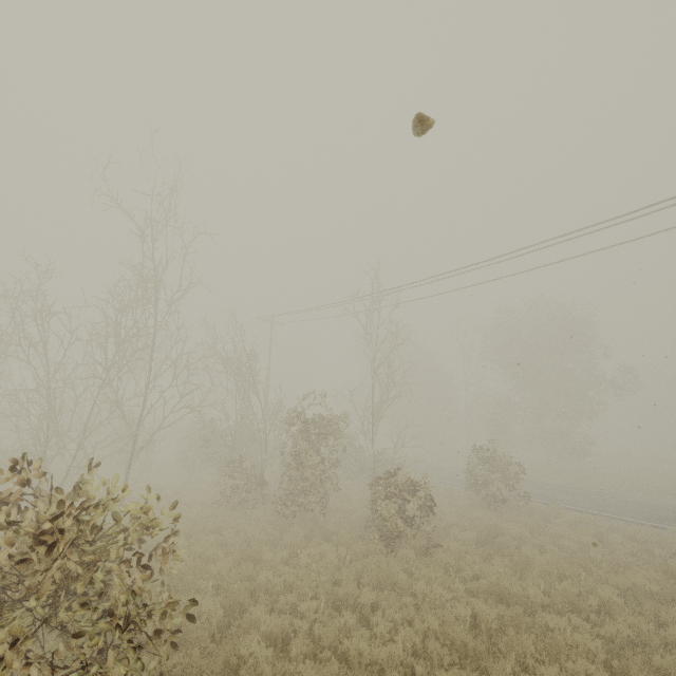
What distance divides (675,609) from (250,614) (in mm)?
8995

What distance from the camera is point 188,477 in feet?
68.3

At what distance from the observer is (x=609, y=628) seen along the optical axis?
6.84 m

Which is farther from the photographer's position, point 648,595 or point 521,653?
point 648,595

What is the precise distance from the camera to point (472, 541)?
11.9 meters

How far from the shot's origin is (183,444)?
22688 millimetres

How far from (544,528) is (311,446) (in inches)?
379

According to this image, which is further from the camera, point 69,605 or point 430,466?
point 430,466

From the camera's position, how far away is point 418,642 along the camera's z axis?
654 cm

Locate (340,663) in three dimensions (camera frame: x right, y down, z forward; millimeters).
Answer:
(50, 6150, 6379)

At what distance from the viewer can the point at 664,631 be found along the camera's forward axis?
753 centimetres

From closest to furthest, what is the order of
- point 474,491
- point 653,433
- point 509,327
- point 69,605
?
point 69,605 < point 474,491 < point 509,327 < point 653,433

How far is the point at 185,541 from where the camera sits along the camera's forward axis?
10.3 metres

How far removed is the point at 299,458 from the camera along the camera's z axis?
1278 centimetres

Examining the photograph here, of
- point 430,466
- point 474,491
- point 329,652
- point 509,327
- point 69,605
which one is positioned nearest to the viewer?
point 69,605

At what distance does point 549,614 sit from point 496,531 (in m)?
4.66

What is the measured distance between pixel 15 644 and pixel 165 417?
11.2m

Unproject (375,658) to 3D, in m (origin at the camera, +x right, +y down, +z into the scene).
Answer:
(0.65, 5.59, 5.89)

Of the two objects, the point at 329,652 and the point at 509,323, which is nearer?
the point at 329,652

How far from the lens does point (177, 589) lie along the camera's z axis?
826cm
